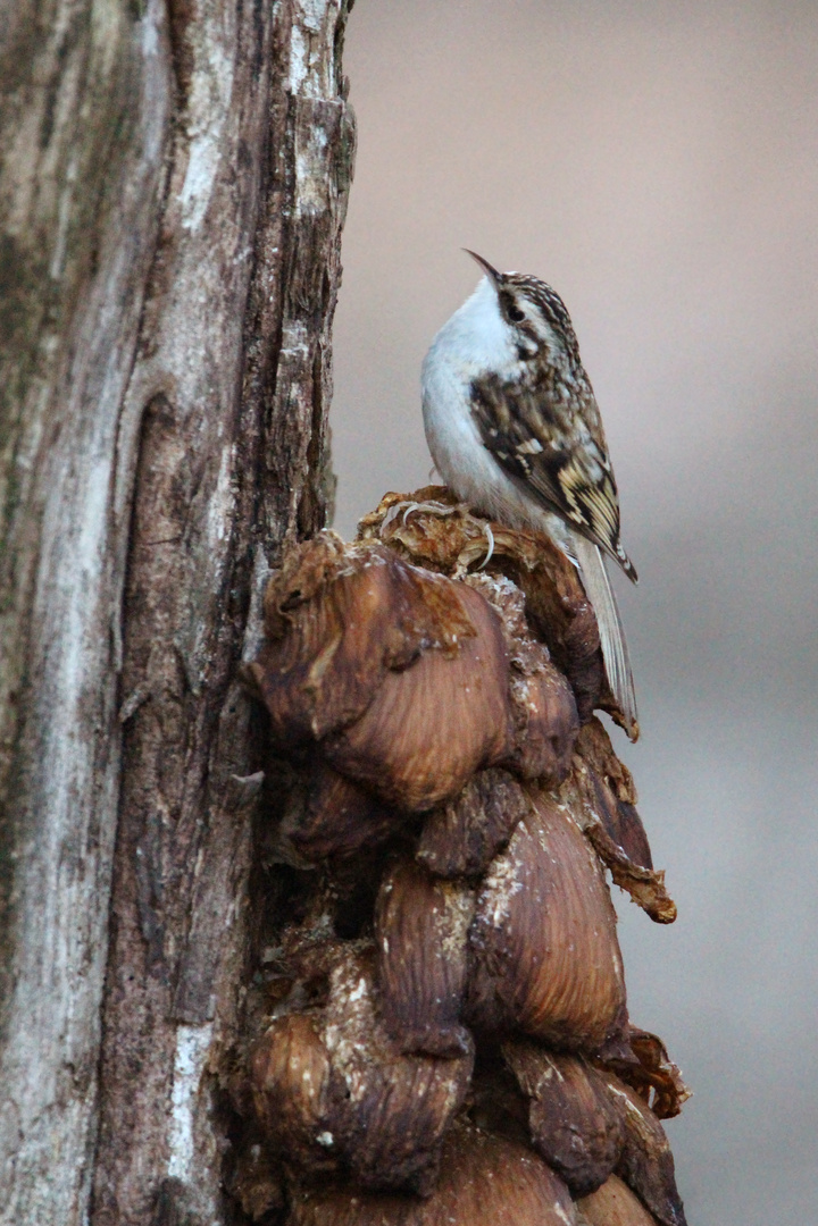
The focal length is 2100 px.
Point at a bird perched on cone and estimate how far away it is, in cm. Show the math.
Position in the image: (528, 439)
Edge pixels: (469, 251), (635, 737)
Size in pixels = √((635 − 469)² + (737 − 251)²) = 514 px
Actual size ≈ 12.5 cm
Depth = focal length × actual size ÷ size in pixels = 2100 × 12.5 ÷ 514 = 51.1 cm
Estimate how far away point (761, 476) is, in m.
0.594
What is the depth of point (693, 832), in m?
0.560
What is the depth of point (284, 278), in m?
0.349
